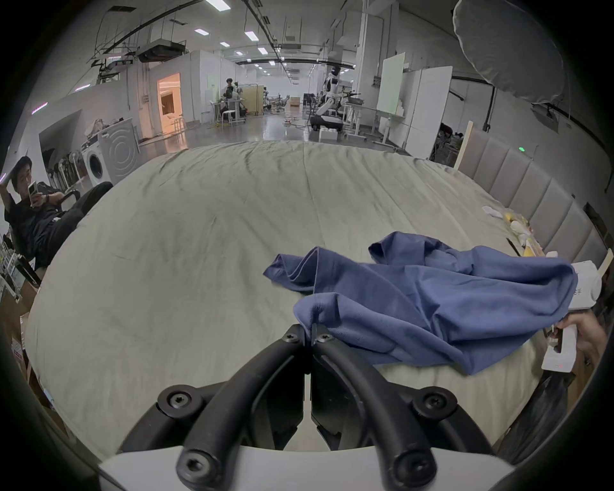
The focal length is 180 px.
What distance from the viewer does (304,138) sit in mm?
2979

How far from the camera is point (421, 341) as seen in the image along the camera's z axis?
139 millimetres

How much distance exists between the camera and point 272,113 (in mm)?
5627

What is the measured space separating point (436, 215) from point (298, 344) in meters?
0.485

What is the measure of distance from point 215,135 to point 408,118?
4.067 m

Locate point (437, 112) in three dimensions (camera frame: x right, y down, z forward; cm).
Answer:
(187.0, -193.1, 168.6)

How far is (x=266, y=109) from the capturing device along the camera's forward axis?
575.6 centimetres

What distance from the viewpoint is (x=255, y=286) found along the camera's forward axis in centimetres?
22.2

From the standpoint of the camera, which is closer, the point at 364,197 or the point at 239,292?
the point at 239,292

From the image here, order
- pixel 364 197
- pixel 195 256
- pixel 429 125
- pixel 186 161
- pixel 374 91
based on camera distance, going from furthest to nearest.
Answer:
pixel 374 91 → pixel 429 125 → pixel 186 161 → pixel 364 197 → pixel 195 256

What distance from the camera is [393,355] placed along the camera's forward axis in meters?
0.148

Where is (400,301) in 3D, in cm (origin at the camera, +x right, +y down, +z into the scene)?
(10.1, 6.0, 17.5)

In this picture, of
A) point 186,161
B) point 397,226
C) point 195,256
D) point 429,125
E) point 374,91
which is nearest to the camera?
point 195,256

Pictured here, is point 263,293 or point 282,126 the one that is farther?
point 282,126

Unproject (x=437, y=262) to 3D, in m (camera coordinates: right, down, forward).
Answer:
(0.210, 0.027, 0.245)

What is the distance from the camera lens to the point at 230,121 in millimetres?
4027

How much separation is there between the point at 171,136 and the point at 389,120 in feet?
19.693

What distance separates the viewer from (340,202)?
0.381 metres

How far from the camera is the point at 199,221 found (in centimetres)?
30.3

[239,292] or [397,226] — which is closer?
[239,292]

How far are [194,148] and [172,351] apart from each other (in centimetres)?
90.6

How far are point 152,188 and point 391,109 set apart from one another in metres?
4.006

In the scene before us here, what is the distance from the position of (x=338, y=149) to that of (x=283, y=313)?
73.0 centimetres
